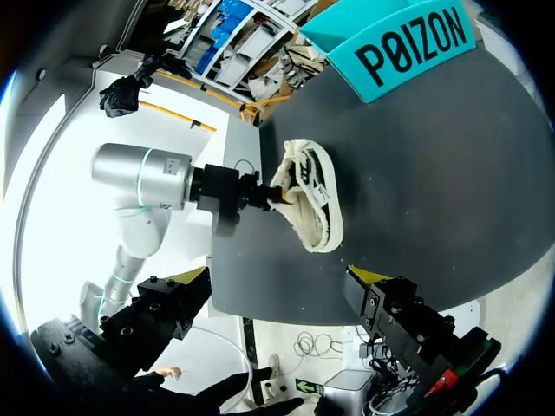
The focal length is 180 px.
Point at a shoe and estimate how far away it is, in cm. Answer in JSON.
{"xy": [305, 175], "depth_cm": 32.7}
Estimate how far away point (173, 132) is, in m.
1.649
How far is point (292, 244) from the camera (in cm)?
41.1
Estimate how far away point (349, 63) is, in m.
0.240
